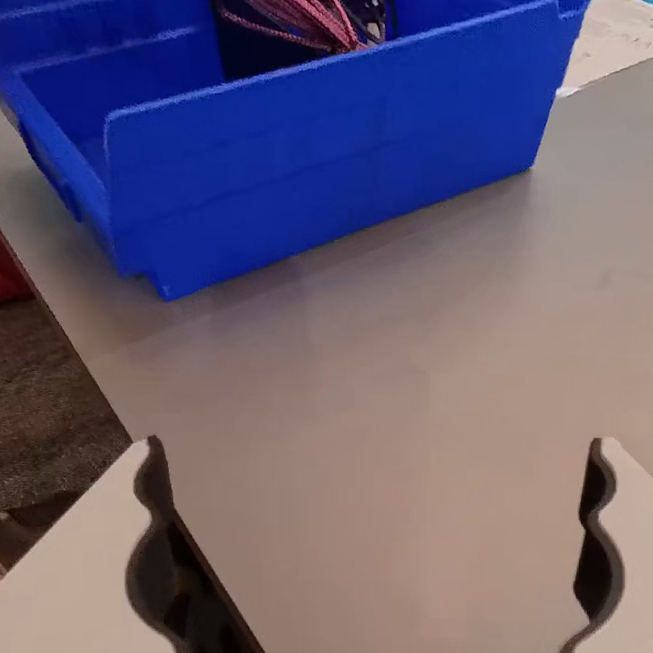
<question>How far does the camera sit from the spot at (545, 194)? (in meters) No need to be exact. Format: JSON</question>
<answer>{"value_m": 0.45}</answer>
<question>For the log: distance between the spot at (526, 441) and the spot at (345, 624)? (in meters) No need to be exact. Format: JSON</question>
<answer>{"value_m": 0.12}</answer>
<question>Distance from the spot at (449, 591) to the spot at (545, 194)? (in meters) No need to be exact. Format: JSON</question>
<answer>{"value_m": 0.30}</answer>
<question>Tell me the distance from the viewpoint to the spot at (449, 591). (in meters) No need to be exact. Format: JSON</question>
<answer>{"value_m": 0.23}</answer>
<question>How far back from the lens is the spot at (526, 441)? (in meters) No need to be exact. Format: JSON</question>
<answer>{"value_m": 0.29}</answer>
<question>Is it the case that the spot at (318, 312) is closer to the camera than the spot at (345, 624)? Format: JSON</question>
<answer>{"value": false}</answer>
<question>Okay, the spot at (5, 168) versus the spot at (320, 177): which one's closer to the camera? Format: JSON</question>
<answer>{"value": "spot at (320, 177)"}</answer>
